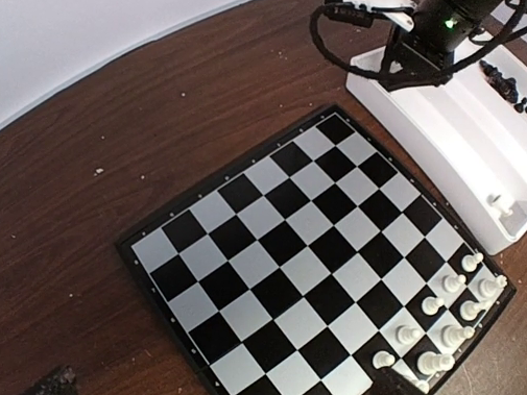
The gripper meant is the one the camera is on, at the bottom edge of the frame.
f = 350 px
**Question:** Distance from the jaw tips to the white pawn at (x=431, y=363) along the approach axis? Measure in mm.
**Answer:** about 102 mm

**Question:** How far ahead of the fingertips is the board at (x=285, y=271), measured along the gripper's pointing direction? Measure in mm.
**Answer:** about 181 mm

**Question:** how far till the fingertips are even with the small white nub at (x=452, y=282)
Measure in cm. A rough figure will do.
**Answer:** about 15 cm

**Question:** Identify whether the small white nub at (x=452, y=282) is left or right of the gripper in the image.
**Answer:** right

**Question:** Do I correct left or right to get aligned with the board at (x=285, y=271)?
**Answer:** right

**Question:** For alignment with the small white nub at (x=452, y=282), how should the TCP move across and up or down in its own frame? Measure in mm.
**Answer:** right by 205 mm / down by 83 mm

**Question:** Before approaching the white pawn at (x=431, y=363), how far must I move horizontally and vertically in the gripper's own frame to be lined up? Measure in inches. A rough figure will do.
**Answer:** right by 7 in / down by 5 in

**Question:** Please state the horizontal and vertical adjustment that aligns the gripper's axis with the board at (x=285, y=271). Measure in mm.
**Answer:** right by 52 mm / down by 81 mm

